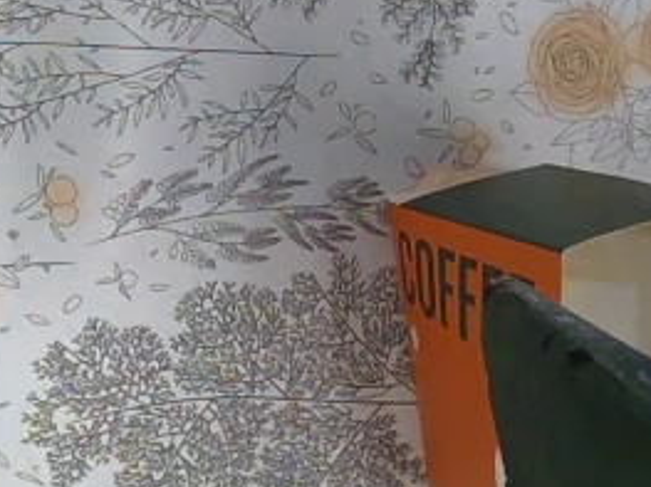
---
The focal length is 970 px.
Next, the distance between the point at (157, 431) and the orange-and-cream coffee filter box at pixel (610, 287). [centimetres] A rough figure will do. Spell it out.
sixteen centimetres
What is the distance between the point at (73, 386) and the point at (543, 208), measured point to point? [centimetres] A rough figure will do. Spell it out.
sixteen centimetres
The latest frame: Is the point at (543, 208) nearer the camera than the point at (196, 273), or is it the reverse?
the point at (543, 208)
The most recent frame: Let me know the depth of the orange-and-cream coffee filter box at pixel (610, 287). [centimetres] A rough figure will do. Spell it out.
twenty-four centimetres
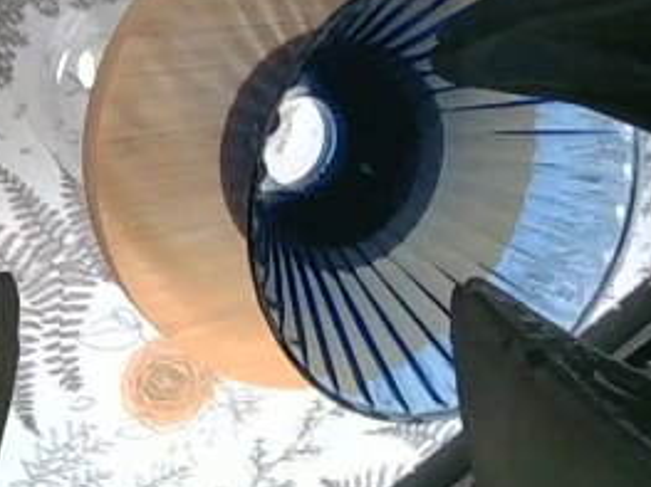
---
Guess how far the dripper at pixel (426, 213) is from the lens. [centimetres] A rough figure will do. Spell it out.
twenty-five centimetres
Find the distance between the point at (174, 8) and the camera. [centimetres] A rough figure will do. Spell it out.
twenty-one centimetres
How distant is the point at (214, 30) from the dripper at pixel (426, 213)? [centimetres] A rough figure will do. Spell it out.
seven centimetres
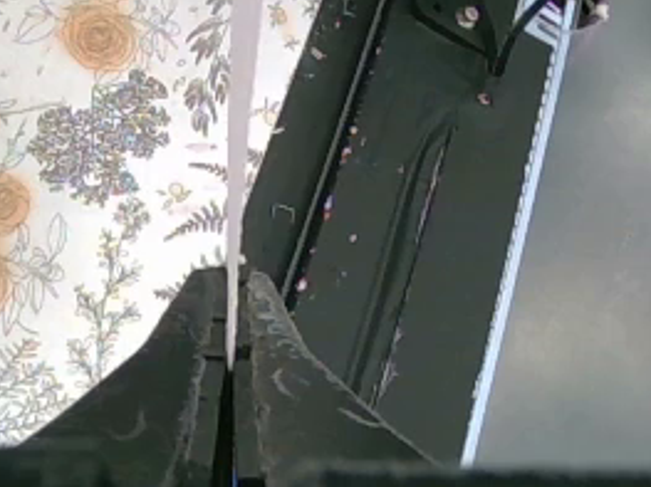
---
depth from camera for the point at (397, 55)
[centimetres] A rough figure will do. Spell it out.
fifty-nine centimetres
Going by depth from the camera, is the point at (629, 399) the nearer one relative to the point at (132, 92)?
no
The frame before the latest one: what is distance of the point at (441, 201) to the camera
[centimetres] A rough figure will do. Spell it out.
twenty-five centimetres
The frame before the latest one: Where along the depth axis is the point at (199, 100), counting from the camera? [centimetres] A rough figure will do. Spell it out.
twenty-one centimetres
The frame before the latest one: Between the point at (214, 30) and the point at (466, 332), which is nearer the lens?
the point at (466, 332)
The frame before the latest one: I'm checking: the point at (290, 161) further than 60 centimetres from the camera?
no
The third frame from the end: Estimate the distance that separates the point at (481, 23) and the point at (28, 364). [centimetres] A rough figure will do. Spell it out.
twenty centimetres
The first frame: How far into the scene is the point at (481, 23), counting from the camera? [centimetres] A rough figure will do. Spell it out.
thirty-five centimetres
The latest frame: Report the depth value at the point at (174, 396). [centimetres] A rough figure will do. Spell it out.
nine centimetres
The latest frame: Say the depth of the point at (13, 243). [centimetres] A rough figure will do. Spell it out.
forty-five centimetres
